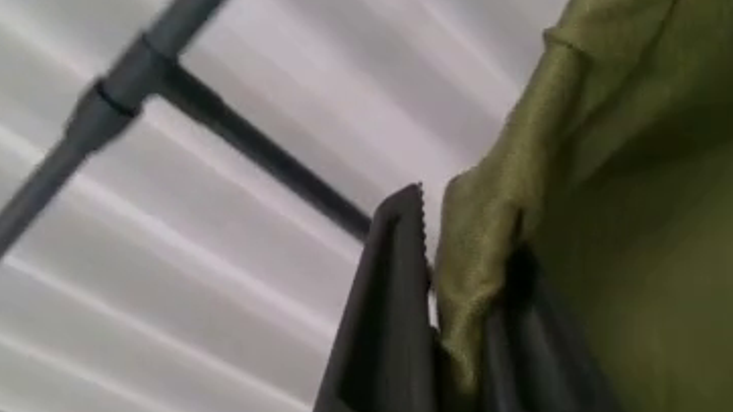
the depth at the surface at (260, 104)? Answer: Around 43.6 inches
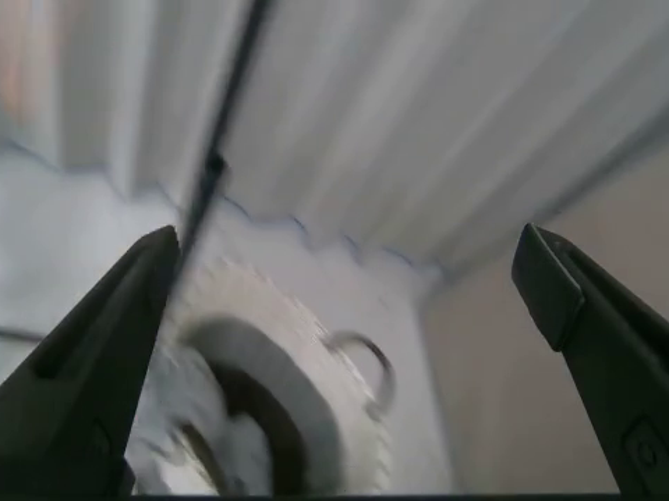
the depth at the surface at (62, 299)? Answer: Around 41.0 inches
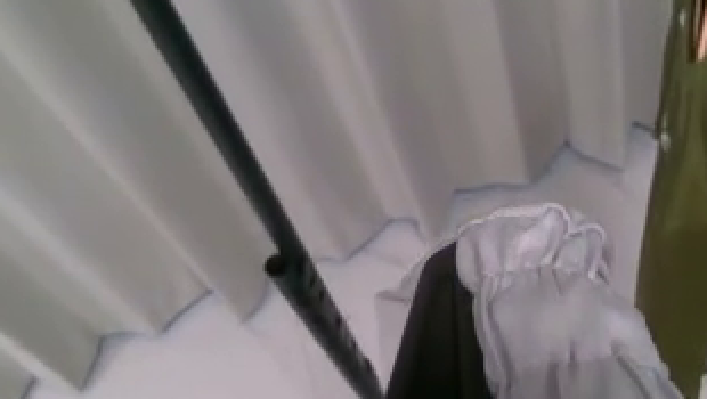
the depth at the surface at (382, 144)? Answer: Around 53.2 inches
